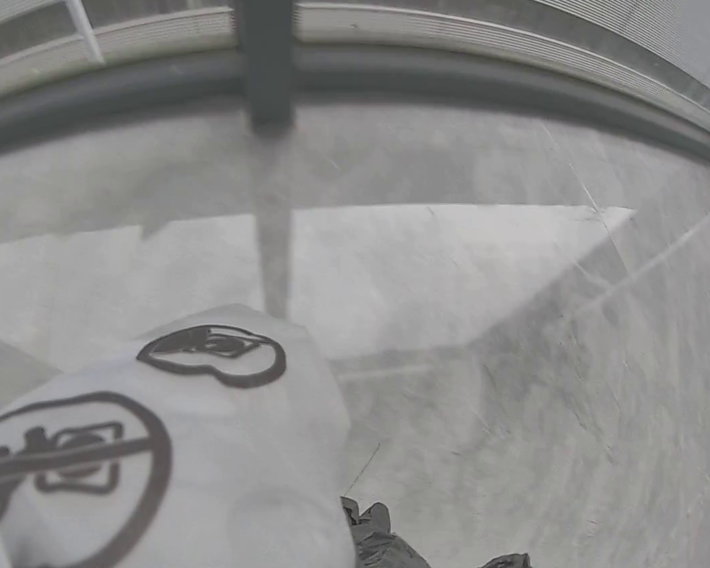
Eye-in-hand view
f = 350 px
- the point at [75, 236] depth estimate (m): 0.316
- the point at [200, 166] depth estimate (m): 0.396
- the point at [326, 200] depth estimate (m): 0.429
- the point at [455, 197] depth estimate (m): 0.483
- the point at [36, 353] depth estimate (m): 0.251
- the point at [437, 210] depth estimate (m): 0.465
